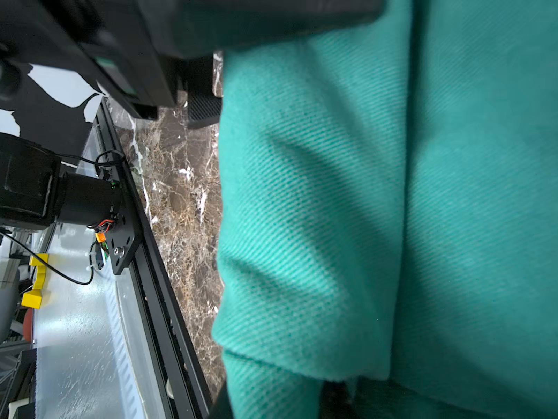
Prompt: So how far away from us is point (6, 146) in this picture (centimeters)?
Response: I'd estimate 23.7 centimeters.

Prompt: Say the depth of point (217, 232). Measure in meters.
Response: That's 0.207 meters.

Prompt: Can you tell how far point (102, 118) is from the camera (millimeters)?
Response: Its depth is about 503 millimeters.

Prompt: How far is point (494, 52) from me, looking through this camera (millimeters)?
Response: Depth: 67 millimeters.

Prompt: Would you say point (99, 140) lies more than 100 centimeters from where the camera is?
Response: No

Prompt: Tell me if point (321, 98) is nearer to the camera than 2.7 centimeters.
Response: No

